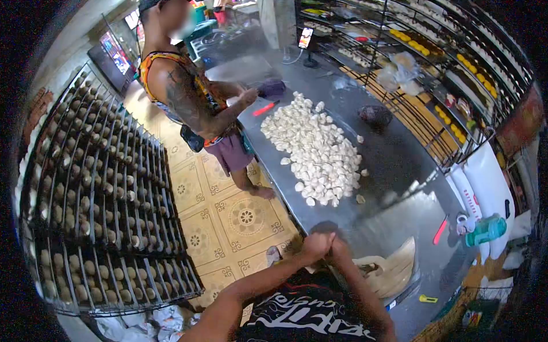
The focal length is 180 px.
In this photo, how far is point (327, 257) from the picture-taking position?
51.7 cm

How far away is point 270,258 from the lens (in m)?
1.30

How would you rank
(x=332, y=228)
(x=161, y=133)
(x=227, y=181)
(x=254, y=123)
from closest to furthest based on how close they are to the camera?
(x=332, y=228) < (x=254, y=123) < (x=227, y=181) < (x=161, y=133)

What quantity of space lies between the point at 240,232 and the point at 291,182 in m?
0.91

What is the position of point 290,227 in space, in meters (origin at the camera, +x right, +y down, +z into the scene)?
(0.130, 0.466, 1.404)

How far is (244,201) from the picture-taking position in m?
1.55

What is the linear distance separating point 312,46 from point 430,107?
37.20 inches

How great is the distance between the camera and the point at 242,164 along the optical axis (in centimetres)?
106.1

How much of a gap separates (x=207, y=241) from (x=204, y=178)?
0.63m

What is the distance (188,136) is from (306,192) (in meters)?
0.62

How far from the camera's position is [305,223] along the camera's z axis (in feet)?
2.21

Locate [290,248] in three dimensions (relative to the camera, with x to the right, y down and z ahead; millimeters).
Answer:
(128, 633, 1342)

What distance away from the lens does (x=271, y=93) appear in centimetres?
95.8

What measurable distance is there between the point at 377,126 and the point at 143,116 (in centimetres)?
338.9

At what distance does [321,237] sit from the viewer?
50.8 cm

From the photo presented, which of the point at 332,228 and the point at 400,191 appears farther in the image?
the point at 400,191

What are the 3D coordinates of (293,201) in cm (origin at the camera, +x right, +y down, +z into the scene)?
(8.1, 12.4, 71.8)

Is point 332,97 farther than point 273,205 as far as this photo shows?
No

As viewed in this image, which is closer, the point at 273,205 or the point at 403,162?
the point at 403,162

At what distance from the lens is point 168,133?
6.870 feet

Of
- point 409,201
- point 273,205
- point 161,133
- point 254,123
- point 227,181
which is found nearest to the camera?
point 409,201

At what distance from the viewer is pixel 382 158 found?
2.362 ft

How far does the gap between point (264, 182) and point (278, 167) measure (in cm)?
84.8
